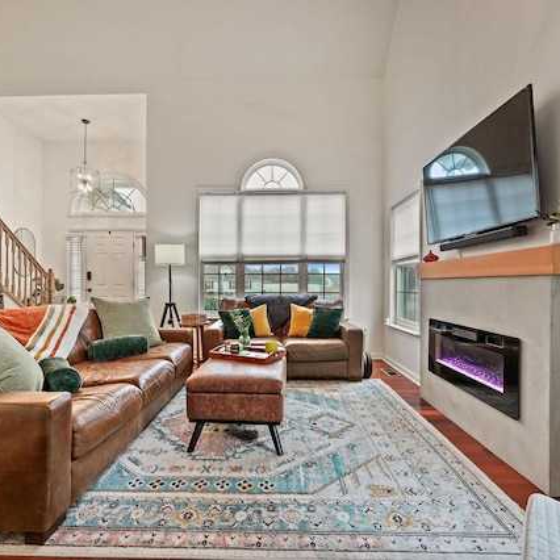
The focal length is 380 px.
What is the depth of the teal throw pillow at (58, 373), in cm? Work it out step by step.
Endpoints: (43, 375), (80, 376)
True size ≈ 20.6 cm
Apparent size = √((80 − 43)² + (376 − 375)²) = 37 px
Distance = focal length × true size / apparent size = 380 × 20.6 / 37 = 211.6 cm
